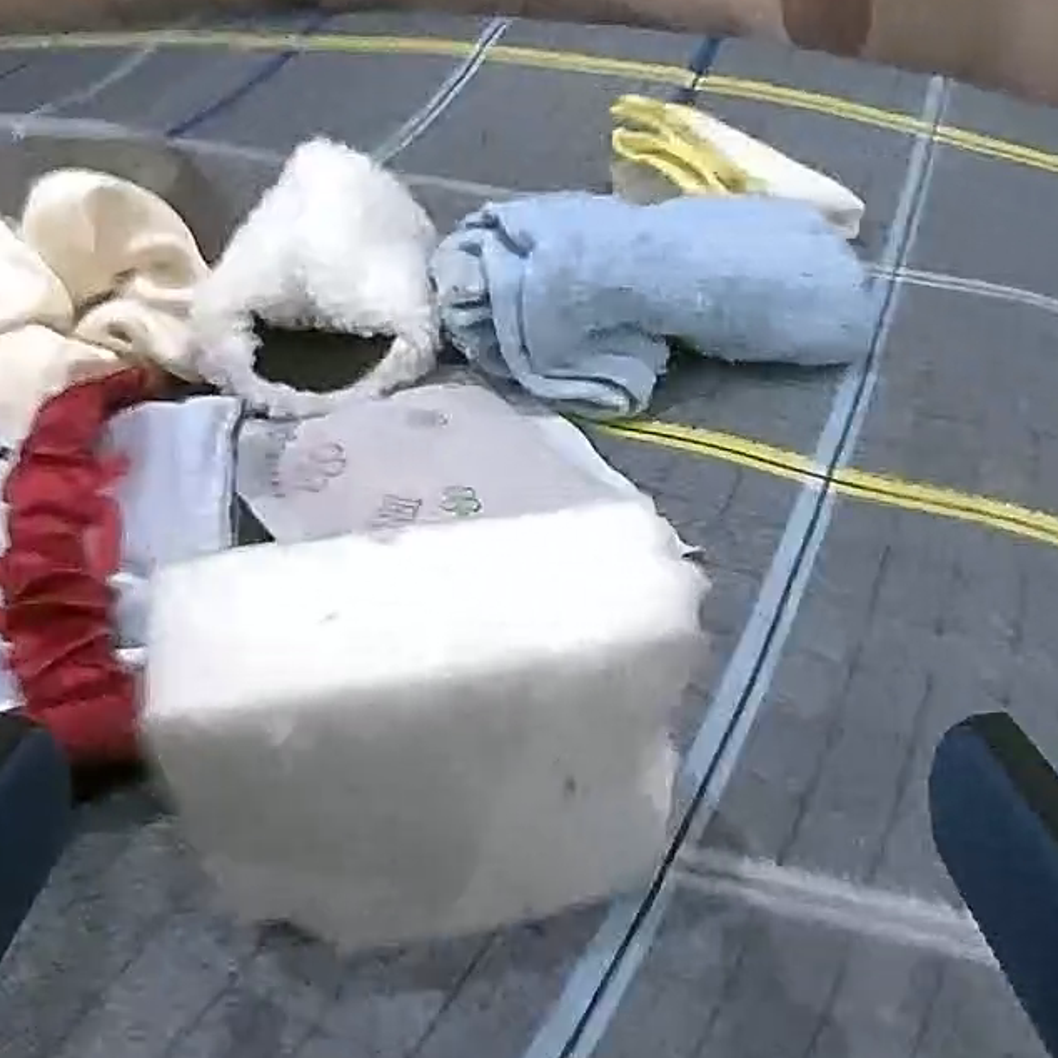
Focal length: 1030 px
**Question:** If a depth map placed the fluffy white hat at pixel (332, 277) at the distance where the white foam block at pixel (424, 728) really is, would the mapped distance for the fluffy white hat at pixel (332, 277) be too low or too high?
**Answer:** Too low

**Question:** If you scatter-plot the objects' pixel coordinates on matplotlib's default y-up axes without inverting them, which of the white foam block at pixel (424, 728) or the fluffy white hat at pixel (332, 277) is plotted lower?
**Answer:** The fluffy white hat

